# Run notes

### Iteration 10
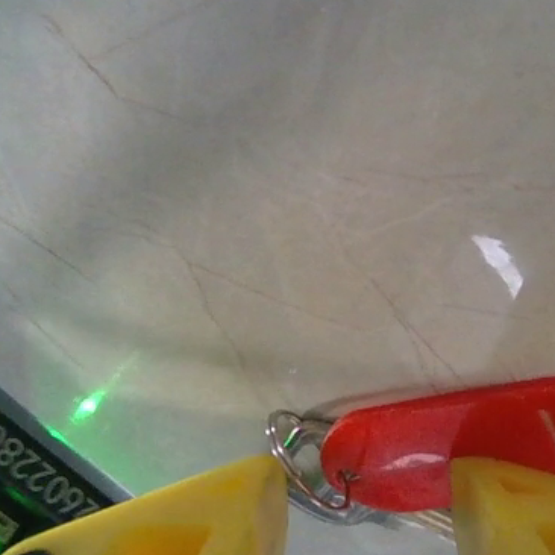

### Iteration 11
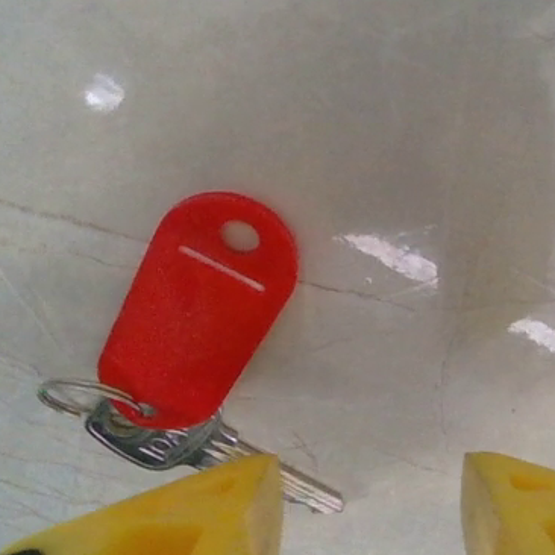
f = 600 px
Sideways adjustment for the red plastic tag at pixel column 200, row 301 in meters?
left 0.026
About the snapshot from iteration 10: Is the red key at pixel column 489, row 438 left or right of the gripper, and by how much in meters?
right 0.017
